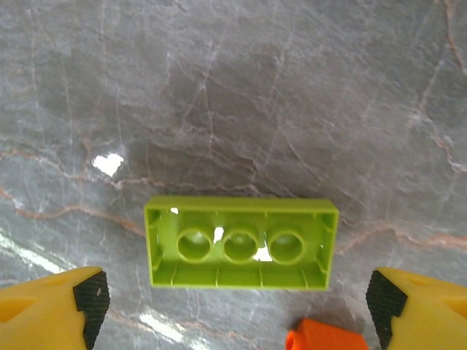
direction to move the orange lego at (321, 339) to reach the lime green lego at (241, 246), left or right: left
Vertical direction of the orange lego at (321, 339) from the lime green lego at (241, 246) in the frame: down
